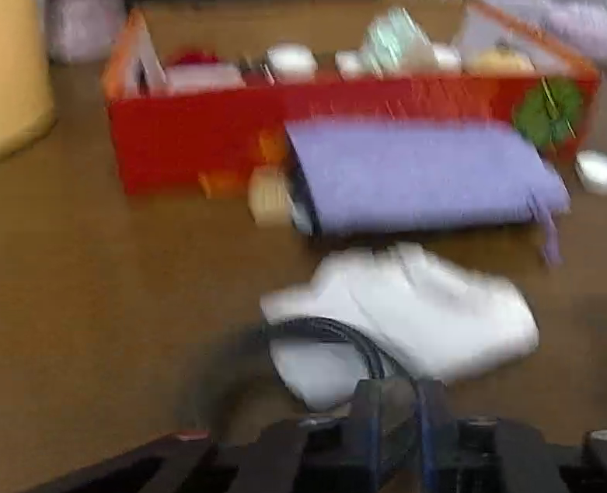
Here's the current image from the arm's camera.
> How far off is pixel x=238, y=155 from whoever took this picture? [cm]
34.5 cm
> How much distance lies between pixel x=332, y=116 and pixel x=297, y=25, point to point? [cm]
22.5 cm
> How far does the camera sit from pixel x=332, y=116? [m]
0.338 m
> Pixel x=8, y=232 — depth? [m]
0.329 m
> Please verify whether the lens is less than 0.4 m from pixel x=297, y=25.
no
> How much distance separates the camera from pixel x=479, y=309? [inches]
9.9 in
